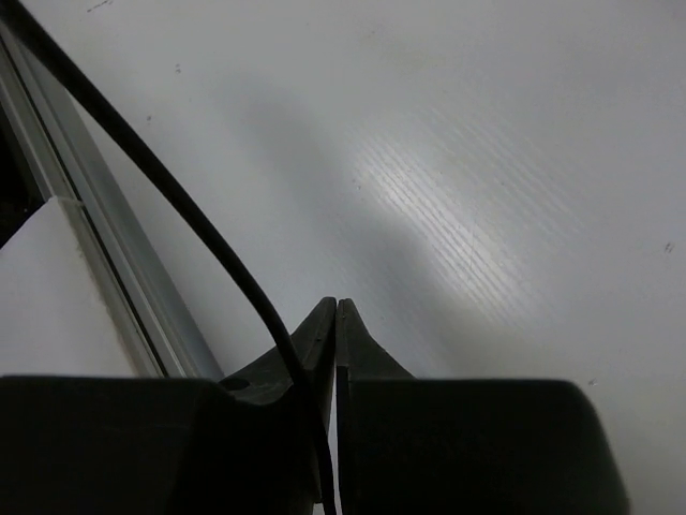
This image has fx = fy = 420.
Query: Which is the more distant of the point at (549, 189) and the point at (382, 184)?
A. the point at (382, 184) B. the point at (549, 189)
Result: A. the point at (382, 184)
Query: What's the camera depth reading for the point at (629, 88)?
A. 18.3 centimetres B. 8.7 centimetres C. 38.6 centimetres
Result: A. 18.3 centimetres
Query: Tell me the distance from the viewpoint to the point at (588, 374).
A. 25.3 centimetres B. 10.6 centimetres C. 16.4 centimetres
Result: C. 16.4 centimetres
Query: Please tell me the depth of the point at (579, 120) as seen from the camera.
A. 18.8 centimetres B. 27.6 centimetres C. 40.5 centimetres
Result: A. 18.8 centimetres
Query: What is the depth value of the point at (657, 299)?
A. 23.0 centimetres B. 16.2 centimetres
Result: B. 16.2 centimetres
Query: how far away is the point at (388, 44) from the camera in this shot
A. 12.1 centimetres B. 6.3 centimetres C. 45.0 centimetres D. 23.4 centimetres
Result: D. 23.4 centimetres
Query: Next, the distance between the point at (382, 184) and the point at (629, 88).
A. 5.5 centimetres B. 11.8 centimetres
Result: B. 11.8 centimetres
